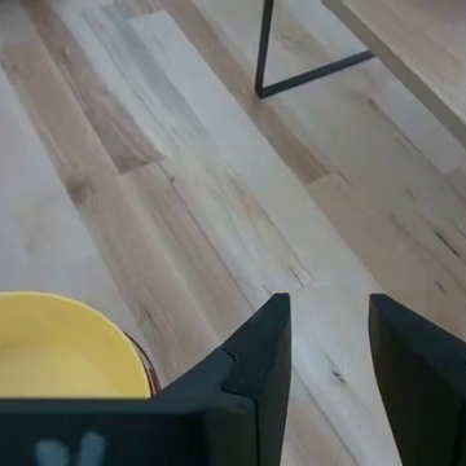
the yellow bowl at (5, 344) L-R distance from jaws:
Left: 5.9 inches.
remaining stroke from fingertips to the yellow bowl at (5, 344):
3.0 inches.
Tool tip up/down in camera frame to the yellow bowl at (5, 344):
Down.
